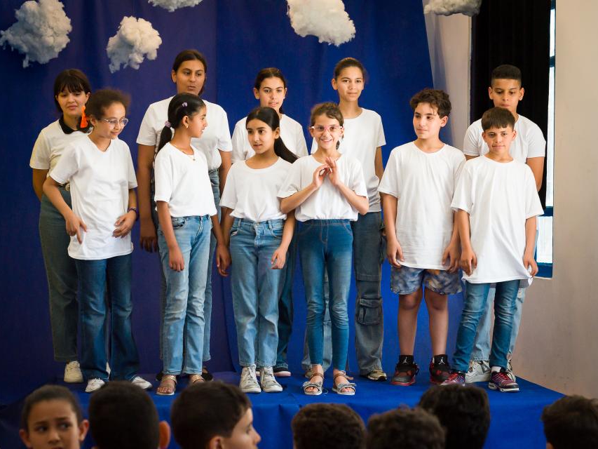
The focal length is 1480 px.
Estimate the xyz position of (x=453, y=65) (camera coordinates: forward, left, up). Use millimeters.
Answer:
(9093, -951, 975)

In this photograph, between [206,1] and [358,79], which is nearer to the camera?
[358,79]

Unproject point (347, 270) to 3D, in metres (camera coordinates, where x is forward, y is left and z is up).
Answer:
(6.31, -0.21, -0.20)

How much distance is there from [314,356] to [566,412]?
9.74ft

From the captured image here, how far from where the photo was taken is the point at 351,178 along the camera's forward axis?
6.36m

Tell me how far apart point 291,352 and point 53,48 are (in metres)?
2.25

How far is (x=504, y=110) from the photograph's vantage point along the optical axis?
6.39 metres

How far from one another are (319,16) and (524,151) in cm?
174

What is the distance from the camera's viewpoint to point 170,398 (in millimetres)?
5918

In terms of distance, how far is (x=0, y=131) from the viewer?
8.15 m

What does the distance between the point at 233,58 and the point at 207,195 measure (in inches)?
105

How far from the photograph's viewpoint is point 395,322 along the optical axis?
29.5 feet

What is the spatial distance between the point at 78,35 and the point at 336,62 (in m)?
1.58

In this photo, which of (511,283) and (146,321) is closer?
(511,283)

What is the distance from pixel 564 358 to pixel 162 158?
2.44 m

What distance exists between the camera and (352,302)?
905cm

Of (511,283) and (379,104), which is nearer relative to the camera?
(511,283)

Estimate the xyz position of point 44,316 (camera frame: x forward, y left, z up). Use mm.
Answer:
(8365, 1440, -522)

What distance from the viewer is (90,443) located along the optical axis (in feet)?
18.4

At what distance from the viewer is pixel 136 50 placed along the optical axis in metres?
8.30

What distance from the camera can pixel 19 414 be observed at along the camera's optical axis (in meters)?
6.16
